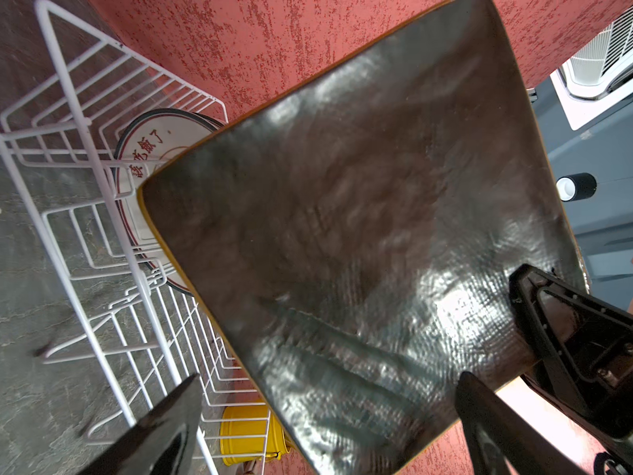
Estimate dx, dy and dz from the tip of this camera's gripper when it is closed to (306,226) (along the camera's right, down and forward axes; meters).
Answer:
(-0.009, -0.056, 0.046)

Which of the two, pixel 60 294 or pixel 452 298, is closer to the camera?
pixel 452 298

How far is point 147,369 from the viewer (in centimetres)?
34.4

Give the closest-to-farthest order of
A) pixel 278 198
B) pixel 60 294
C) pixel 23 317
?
1. pixel 278 198
2. pixel 23 317
3. pixel 60 294

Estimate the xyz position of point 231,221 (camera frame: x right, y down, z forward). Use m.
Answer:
(-0.041, -0.007, 0.131)

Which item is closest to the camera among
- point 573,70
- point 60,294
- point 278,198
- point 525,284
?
point 278,198

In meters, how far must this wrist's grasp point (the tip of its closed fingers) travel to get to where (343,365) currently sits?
0.075

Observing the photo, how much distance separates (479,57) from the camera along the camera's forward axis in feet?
0.459

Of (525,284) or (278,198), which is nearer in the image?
(278,198)

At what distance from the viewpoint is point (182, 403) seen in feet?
0.276

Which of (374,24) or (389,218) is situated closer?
(389,218)

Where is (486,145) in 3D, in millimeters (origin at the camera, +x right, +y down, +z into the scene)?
(101, -51, 153)

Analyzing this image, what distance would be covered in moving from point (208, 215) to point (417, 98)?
120 mm

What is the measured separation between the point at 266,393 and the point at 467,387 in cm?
11.3

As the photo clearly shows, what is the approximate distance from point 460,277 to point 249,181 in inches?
5.46

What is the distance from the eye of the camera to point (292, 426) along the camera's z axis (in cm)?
16.3

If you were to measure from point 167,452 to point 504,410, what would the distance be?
0.318 ft

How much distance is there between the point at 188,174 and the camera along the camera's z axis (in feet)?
0.399

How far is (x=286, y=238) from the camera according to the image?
14.0cm

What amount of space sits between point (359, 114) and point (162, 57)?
50.0 centimetres

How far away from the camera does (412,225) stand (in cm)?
15.5

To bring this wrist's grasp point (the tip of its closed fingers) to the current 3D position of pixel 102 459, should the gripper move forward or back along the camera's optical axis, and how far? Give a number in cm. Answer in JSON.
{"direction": "back", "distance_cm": 3.0}

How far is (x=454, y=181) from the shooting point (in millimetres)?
154

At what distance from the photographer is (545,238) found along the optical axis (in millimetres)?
173

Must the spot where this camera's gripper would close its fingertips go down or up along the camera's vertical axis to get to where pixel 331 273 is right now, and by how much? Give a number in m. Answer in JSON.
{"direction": "up", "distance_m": 0.032}

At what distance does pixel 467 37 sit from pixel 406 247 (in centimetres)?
10.9

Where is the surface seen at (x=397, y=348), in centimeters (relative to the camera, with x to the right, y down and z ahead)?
(5.2, 6.6, 16.9)
